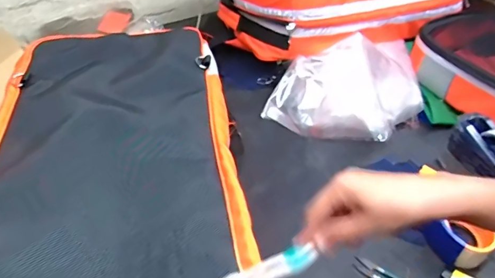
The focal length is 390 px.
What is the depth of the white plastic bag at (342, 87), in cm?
82.9
